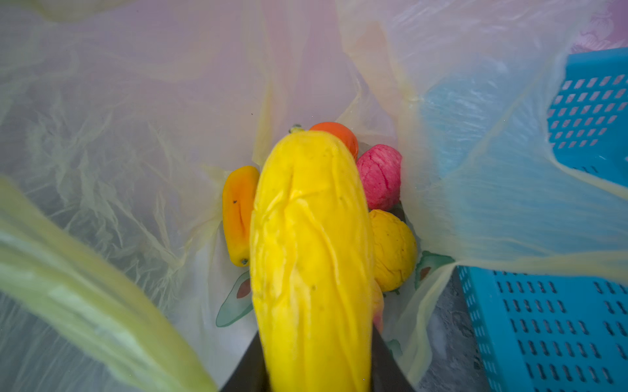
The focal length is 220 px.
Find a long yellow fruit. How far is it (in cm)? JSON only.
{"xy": [312, 278], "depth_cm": 5.8}
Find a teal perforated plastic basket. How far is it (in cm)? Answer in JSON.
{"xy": [550, 324], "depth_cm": 19.3}
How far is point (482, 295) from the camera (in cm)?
12.7
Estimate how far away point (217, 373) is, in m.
0.218
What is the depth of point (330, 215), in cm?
6.6
